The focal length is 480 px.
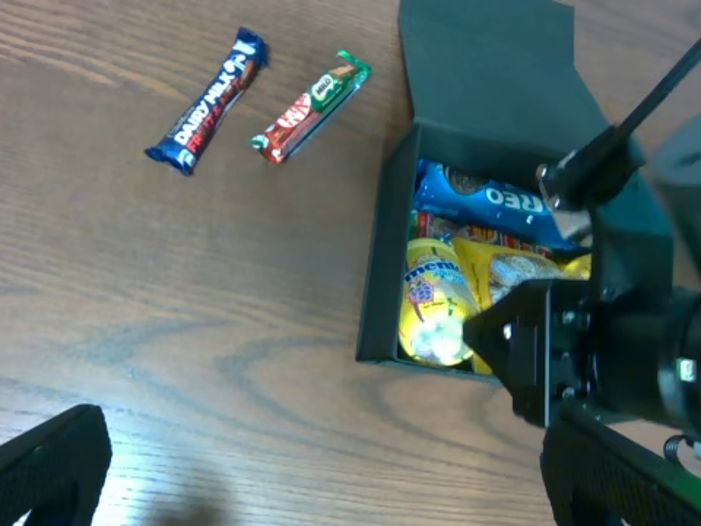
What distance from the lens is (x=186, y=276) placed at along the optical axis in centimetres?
37.1

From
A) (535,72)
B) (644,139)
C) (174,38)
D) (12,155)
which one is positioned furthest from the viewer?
(644,139)

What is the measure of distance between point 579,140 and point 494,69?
10.6 centimetres

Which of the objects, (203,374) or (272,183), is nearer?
(203,374)

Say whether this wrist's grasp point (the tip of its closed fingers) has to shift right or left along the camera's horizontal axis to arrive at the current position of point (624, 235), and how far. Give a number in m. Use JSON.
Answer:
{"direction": "right", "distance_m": 0.129}

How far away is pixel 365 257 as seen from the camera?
1.355 ft

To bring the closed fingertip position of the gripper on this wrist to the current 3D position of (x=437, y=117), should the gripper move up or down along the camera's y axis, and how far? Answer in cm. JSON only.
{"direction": "up", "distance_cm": 14.4}

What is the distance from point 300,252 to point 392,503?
8.45 inches

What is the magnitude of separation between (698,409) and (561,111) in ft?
1.092

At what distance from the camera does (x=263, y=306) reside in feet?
1.253

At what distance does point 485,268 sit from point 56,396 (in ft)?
1.102

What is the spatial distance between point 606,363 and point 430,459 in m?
0.228

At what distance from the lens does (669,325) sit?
0.605 feet

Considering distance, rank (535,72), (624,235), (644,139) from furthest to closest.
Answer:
(644,139), (535,72), (624,235)

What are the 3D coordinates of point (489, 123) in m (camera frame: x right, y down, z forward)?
(0.110, -0.111, 0.383)

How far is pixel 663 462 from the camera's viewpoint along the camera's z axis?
73 millimetres

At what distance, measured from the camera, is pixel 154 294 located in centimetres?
36.1

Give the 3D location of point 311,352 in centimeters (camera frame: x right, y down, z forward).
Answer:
(-3.2, 7.3, 38.4)

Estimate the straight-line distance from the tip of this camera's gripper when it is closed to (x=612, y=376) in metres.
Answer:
0.153

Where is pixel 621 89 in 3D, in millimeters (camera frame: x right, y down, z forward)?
(294, -188, 531)

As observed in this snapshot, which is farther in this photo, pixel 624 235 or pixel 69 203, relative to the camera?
pixel 69 203

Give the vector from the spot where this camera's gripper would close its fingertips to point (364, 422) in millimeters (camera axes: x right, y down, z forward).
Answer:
(17, 95, 288)

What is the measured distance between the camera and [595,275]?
0.217 m

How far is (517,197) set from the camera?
16.19 inches

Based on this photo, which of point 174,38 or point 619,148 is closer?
point 619,148

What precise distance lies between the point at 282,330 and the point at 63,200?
20.1 centimetres

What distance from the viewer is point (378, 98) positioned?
17.72 inches
